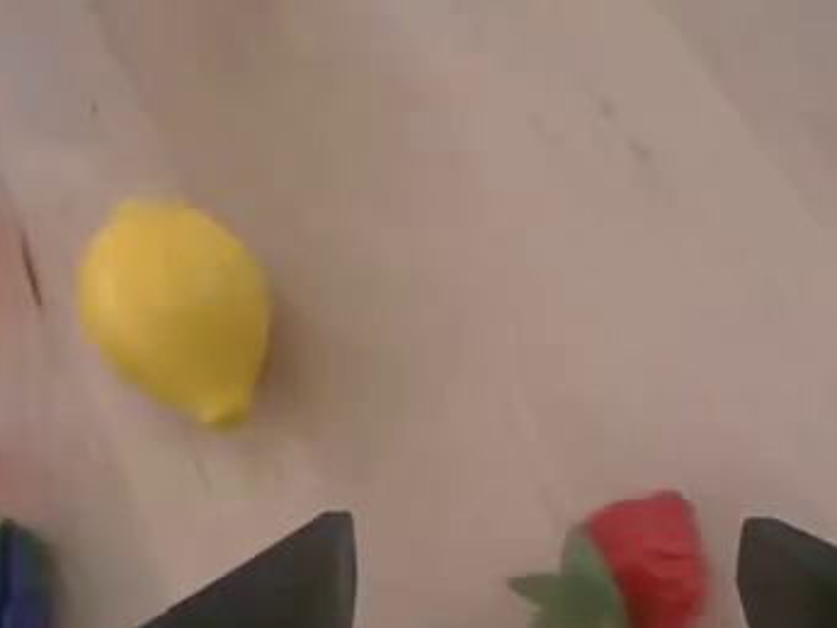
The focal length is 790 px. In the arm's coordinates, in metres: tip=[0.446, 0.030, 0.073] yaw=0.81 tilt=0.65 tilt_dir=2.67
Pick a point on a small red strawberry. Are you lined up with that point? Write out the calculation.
Small red strawberry: pixel (636, 571)
Where the gripper would land if lowered vertically: (592, 584)
Error right in the picture ~ 0.009 m
Error up in the picture ~ 0.003 m
Picture right, in the arm's axes = (cos(yaw), sin(yaw)) = (cos(0.81), sin(0.81)) = (0.689, 0.724)
Picture up, in the arm's axes = (-sin(yaw), cos(yaw)) = (-0.724, 0.689)
Move = error right * picture right + error up * picture up = 0.009 * (0.689, 0.724) + 0.003 * (-0.724, 0.689) = (0.004, 0.009) m
Target = tip + move = (0.446, 0.030) + (0.004, 0.009) = (0.450, 0.039) m
Distance to move = sqrt(0.004**2 + 0.009**2) = 0.010 m
Lined up (within 0.02 m)? 0.010 < 0.02, so yes
